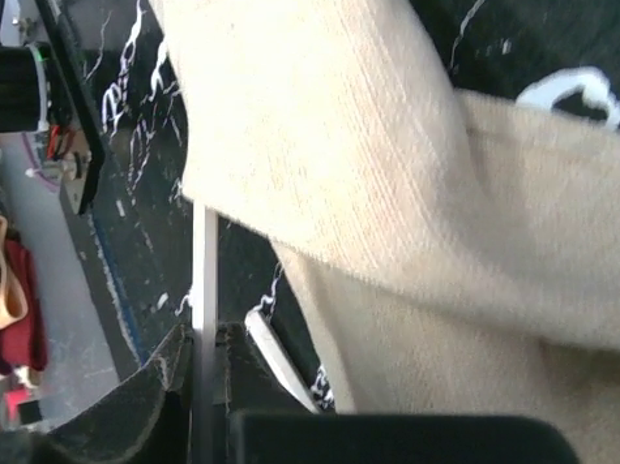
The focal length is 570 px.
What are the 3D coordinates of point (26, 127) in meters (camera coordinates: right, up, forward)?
(-0.209, 0.078, 0.397)

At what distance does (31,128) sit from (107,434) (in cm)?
38.8

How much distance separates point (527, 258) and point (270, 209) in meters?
0.051

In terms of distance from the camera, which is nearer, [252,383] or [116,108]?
[252,383]

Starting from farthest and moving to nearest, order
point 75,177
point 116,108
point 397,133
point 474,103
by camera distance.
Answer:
point 75,177
point 116,108
point 474,103
point 397,133

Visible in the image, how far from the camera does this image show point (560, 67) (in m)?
0.123

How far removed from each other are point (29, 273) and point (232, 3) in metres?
0.523

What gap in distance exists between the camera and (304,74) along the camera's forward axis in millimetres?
123

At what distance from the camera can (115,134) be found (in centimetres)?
32.8

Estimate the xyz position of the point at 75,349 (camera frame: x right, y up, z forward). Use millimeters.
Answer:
(-211, -106, 480)

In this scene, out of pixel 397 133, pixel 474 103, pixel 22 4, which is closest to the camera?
pixel 397 133

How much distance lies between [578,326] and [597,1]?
66 millimetres

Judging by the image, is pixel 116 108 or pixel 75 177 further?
pixel 75 177

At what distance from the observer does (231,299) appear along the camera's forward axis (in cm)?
24.0

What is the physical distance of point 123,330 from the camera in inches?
13.96

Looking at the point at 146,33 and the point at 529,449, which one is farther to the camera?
the point at 146,33

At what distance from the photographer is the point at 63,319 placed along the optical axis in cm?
50.3

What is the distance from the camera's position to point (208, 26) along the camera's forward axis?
0.546 ft

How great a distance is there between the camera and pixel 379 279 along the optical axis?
3.92 inches

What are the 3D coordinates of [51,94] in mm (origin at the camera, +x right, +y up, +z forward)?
(-185, 99, 390)

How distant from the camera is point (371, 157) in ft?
0.347

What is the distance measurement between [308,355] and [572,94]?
11.8 centimetres

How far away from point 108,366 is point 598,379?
36.9 centimetres
